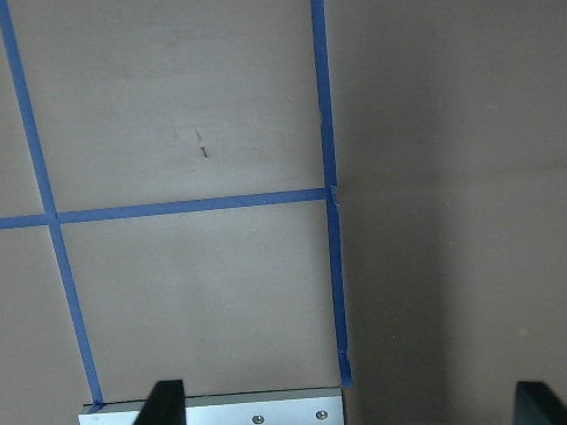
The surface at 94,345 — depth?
around 51.0 cm
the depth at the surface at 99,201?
around 46.5 cm
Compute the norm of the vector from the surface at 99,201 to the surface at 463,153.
around 30.6 cm
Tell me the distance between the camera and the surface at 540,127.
around 43.2 cm
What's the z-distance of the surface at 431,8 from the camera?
around 40.7 cm
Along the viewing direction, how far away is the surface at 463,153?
around 44.1 cm
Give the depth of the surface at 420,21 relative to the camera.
around 41.0 cm
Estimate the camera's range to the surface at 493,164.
around 44.3 cm
